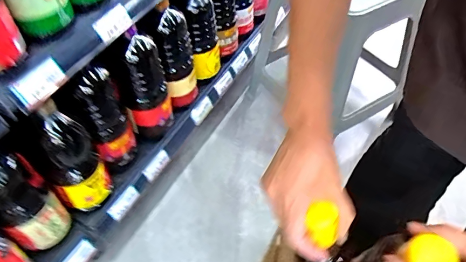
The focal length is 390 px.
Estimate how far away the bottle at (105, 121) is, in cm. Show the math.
Edge pixels: (85, 67), (126, 164)
Real size ≈ 21.5 cm
Size in the image = √((126 − 85)² + (164 − 67)²) = 105 px
Depth = focal length × real size / size in the image = 390 × 21.5 / 105 = 79.9 cm
